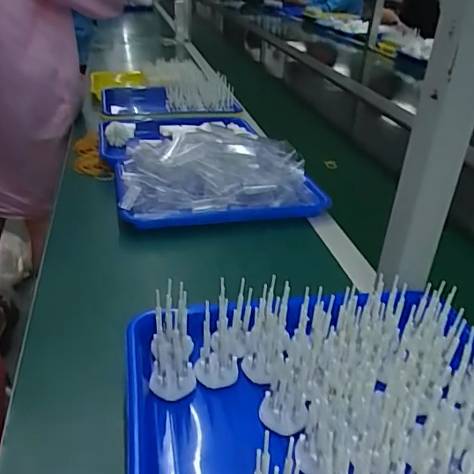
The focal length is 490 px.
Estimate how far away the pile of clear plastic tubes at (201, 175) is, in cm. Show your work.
Edges: (121, 174), (304, 160)
Real size ~ 30.1 cm
Apparent size = sqrt((304 - 121)**2 + (174 - 160)**2) = 184 px
Distance = focal length * real size / apparent size = 490 * 30.1 / 184 = 80.2 cm
